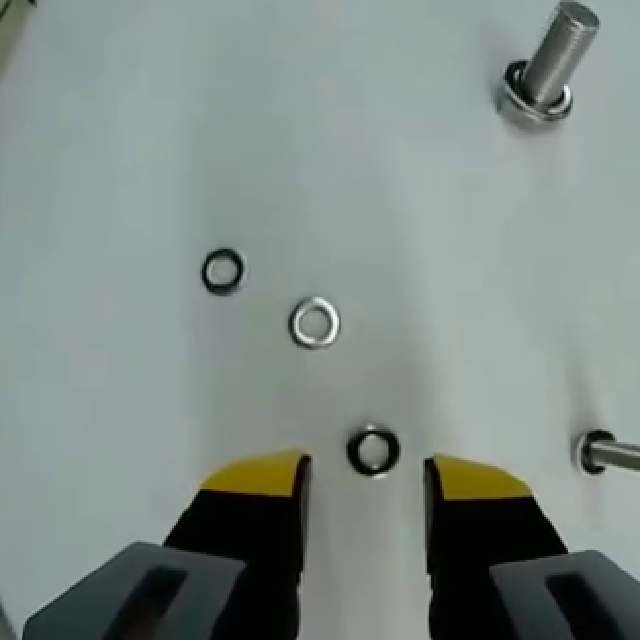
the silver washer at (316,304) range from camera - 154 mm
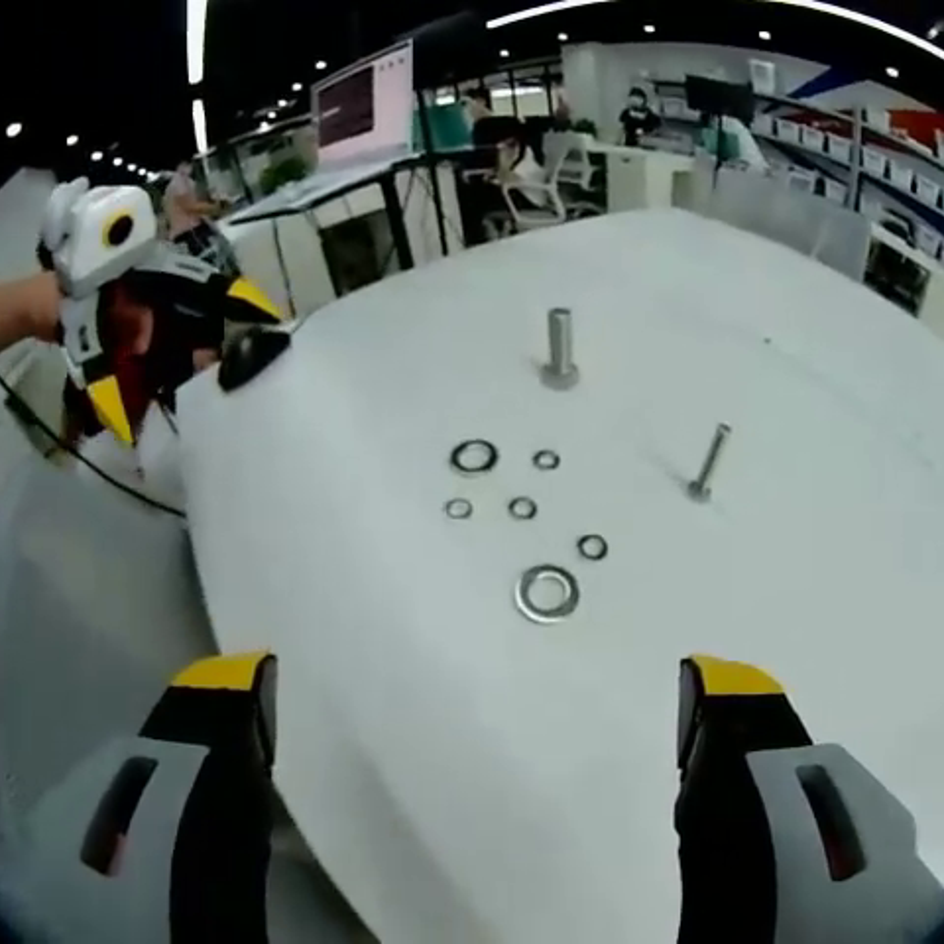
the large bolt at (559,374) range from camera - 333 mm
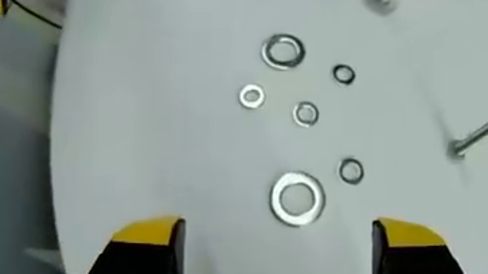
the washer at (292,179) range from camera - 179 mm
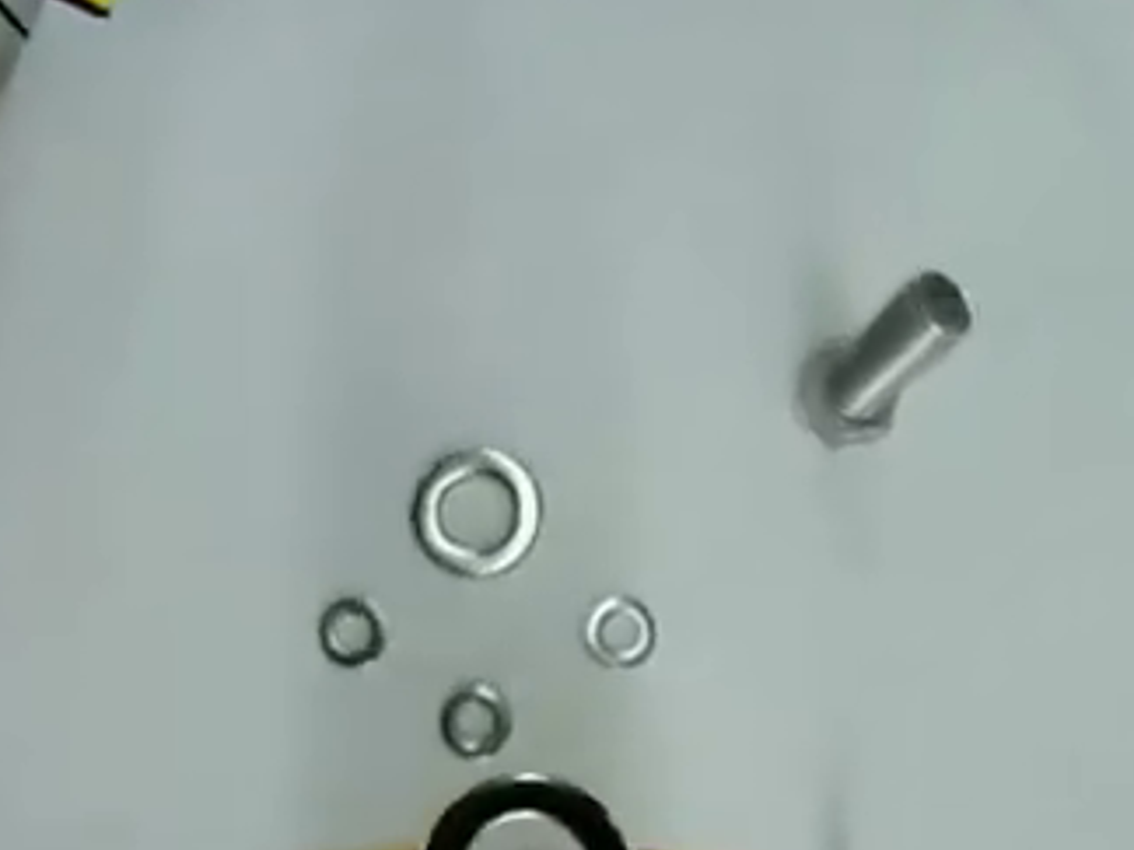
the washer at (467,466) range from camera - 209 mm
